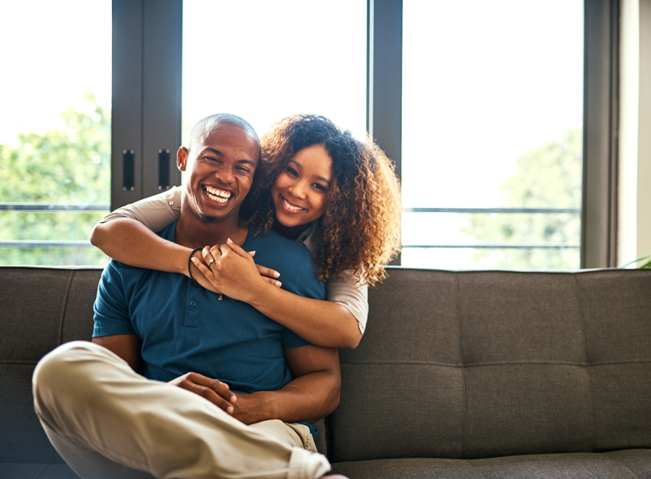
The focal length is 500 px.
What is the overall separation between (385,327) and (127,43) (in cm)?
169

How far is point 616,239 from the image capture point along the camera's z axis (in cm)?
233

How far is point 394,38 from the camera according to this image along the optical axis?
2256mm

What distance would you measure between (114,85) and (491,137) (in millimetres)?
1748

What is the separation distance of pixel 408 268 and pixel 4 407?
1.16 meters

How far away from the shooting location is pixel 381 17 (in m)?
2.25

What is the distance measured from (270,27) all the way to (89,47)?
2.68ft

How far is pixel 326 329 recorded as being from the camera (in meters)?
1.20

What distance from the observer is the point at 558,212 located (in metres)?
2.46

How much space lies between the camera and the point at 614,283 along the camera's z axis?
1.51 meters

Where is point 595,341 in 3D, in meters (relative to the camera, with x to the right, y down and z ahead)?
(0.78, 0.29, 1.45)

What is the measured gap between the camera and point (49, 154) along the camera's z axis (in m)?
2.30

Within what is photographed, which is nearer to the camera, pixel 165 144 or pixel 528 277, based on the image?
pixel 528 277

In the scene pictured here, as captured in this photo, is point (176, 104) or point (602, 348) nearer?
point (602, 348)

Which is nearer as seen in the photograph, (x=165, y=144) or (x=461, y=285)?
(x=461, y=285)

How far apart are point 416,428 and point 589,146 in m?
1.68

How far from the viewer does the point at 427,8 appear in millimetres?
2381

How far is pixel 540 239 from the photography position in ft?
8.20

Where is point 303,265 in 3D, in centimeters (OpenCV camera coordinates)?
(-6, 7, 128)

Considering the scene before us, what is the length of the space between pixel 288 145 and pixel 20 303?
2.81 feet

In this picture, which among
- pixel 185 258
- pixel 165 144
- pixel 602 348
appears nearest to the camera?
pixel 185 258

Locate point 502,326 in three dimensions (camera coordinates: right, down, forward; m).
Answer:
(0.51, 0.25, 1.44)

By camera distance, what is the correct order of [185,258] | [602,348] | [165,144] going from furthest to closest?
[165,144], [602,348], [185,258]
